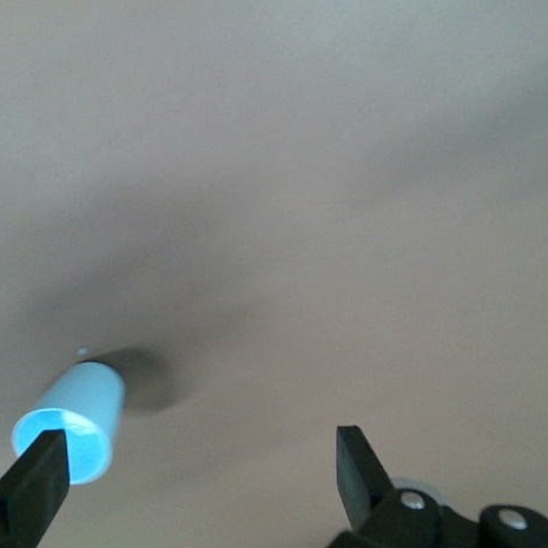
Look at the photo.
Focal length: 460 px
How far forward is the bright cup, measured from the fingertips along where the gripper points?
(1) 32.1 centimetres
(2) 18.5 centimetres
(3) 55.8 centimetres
2
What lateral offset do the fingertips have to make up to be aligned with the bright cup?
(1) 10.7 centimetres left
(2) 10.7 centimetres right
1
